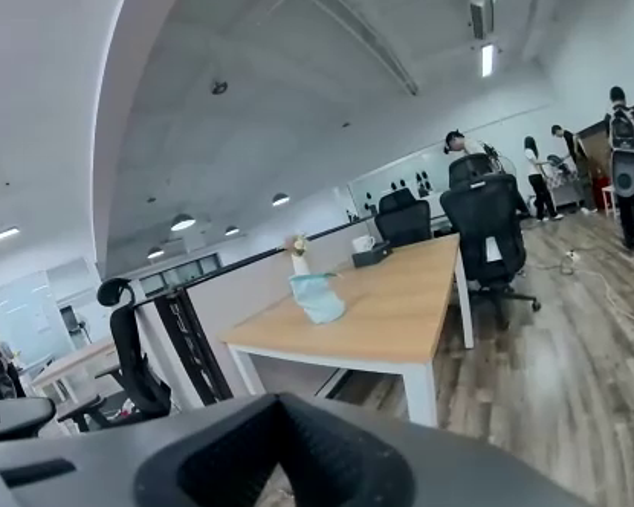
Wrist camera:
A string stretched from the surface at (133, 153) to the surface at (132, 199) would measure 1.23 m.
The camera depth at the surface at (381, 284) is 0.86 m.
The distance from the camera to the surface at (466, 121) exceeds that to the surface at (133, 153) by 1.18 m.
Along the camera's viewing axis, the surface at (245, 125) is 4.00 m out.
In this image, the depth of the surface at (107, 89) is roughly 0.79 m.
In camera coordinates, the surface at (281, 93) has a depth of 3.56 m.
The distance between the lens and the surface at (132, 199) is 3.86 m.
